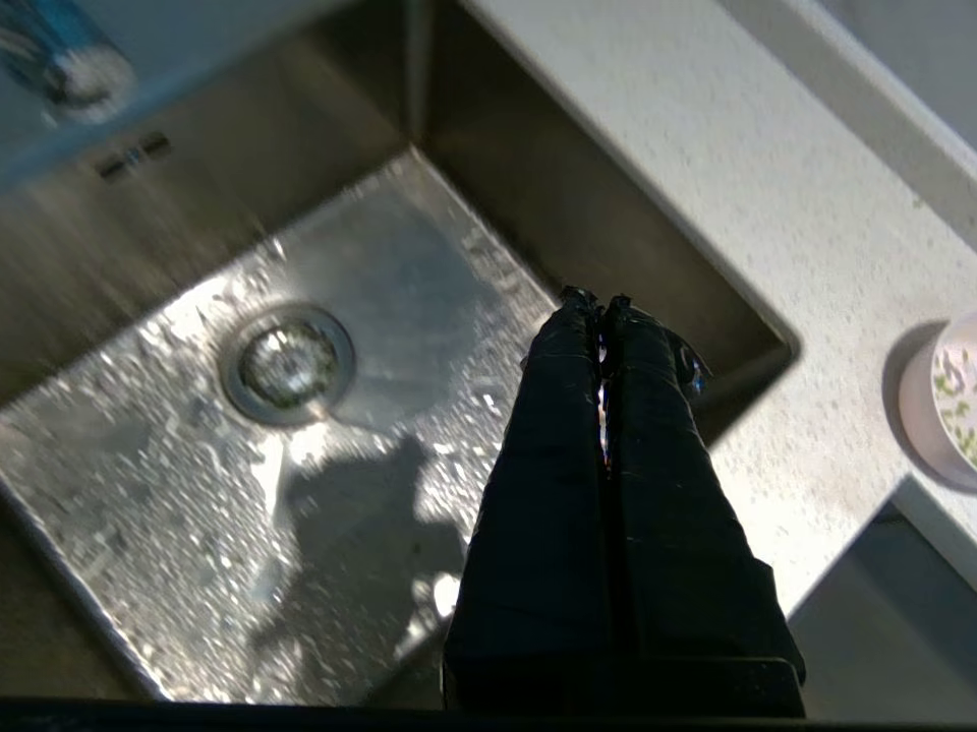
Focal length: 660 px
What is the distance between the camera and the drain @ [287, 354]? 609 mm or so.
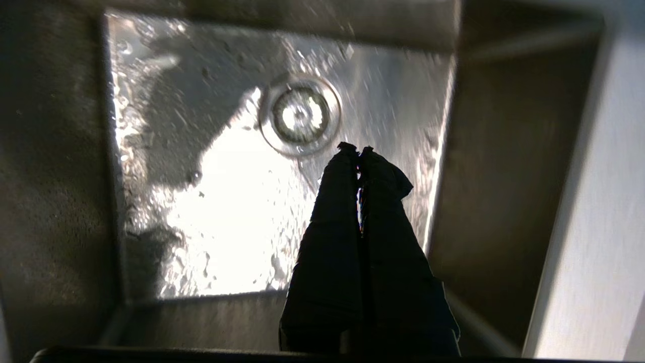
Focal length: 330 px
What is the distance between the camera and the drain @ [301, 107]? 469 mm or so.
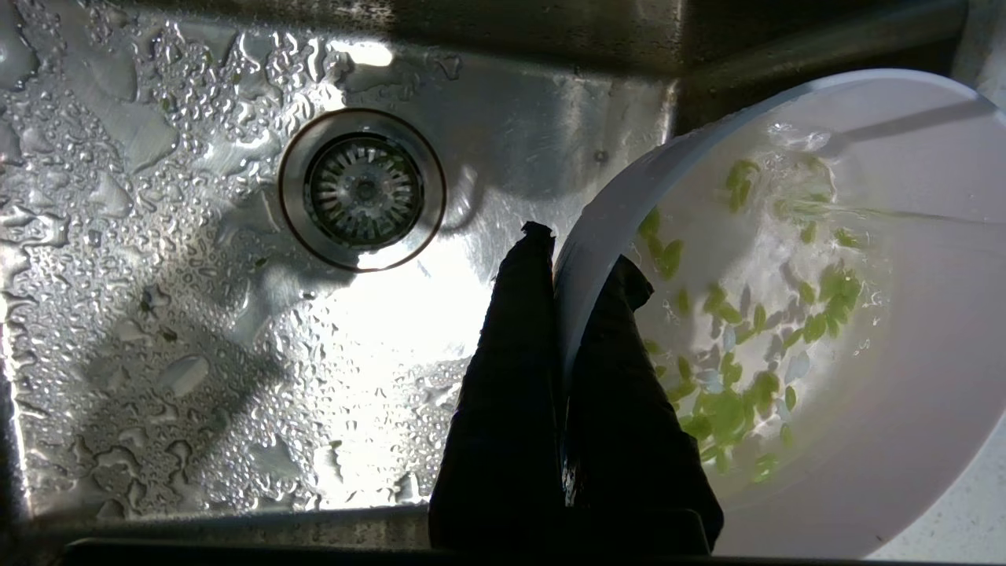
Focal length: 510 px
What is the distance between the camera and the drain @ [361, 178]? 385 mm or so.
